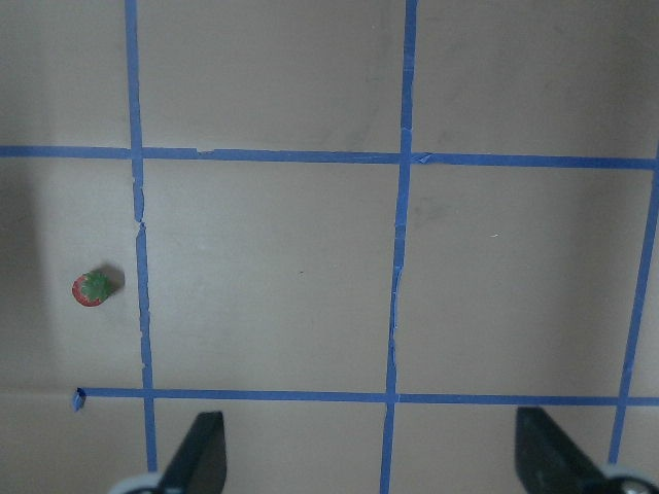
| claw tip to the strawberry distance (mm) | 352 |
